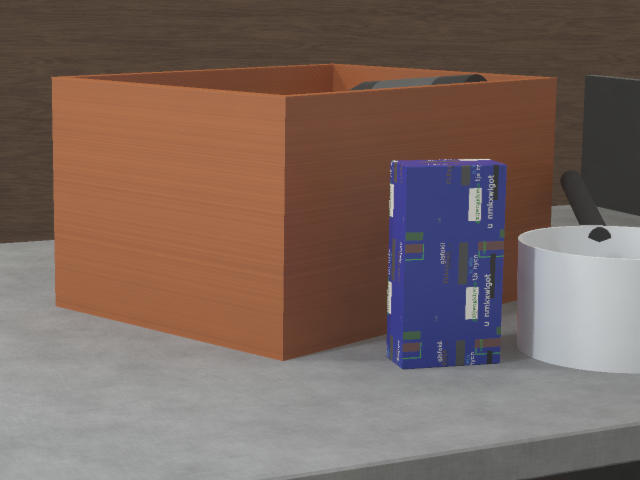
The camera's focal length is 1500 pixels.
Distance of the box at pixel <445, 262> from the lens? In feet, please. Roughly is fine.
4 feet
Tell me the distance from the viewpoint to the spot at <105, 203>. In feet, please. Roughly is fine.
5 feet
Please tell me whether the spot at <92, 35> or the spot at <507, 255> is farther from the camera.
The spot at <92, 35>
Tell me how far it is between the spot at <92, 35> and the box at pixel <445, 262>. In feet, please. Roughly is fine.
11 feet
